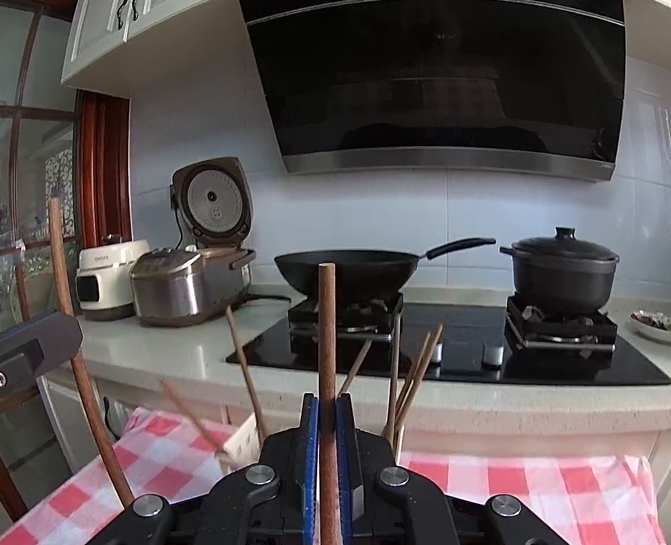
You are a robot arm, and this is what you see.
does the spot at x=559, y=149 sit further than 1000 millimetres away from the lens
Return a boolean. false
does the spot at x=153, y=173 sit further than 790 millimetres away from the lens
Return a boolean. true
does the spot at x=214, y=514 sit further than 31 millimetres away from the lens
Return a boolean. true
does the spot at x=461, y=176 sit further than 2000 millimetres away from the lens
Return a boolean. false
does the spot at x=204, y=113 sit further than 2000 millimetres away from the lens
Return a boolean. false
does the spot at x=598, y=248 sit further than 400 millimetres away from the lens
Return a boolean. true
